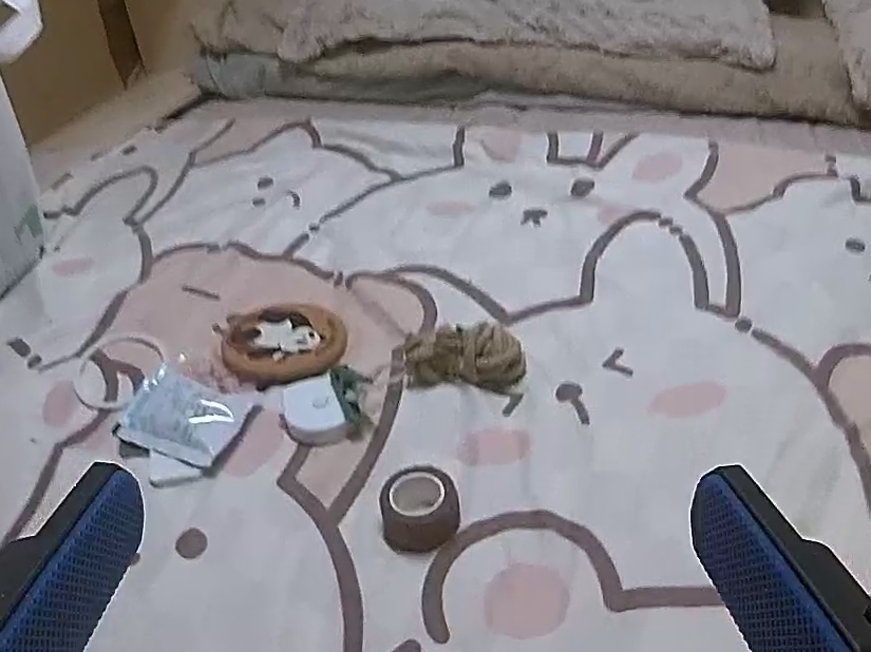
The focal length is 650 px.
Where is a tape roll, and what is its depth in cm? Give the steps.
Position in the image: (416, 502)
Edges: (381, 514), (459, 505)
Span in the image = √((459 - 381)² + (514 - 505)²) = 79 px
Actual span ≈ 4.1 cm
Depth = focal length · actual span / span in the image = 650 · 4.1 / 79 = 33.7 cm
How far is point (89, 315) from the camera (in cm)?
53.7
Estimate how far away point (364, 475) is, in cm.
38.0
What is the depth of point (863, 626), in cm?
6.0
